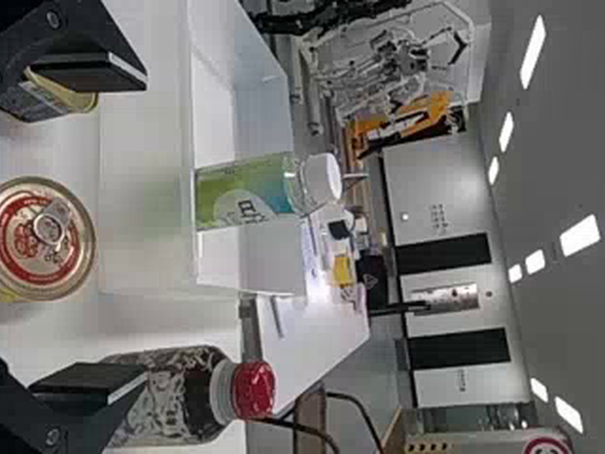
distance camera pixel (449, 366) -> Somewhere near 342.4 inches.
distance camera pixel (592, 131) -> Somewhere near 147.1 inches.
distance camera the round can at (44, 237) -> Somewhere near 10.5 inches.
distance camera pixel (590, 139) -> Somewhere near 150.4 inches.
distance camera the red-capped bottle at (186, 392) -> Somewhere near 11.0 inches.
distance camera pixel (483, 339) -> Somewhere near 338.1 inches.
